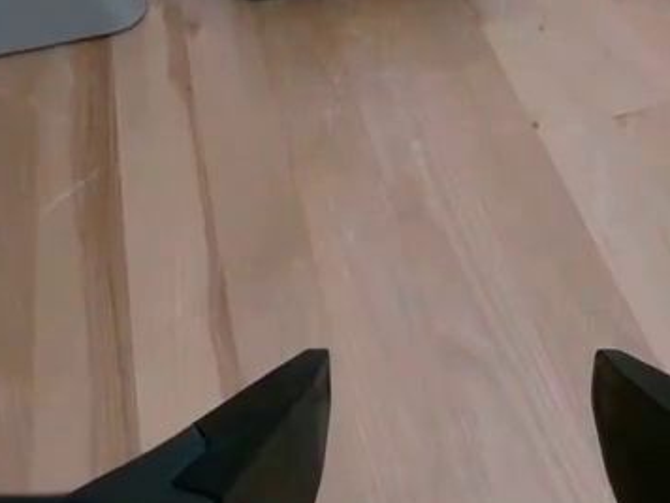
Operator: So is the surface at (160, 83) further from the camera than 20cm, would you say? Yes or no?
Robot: Yes.
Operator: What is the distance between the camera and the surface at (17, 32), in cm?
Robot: 40.2cm.
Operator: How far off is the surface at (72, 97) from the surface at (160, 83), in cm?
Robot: 5.4cm.
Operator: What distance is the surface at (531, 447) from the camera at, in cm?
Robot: 25.1cm.
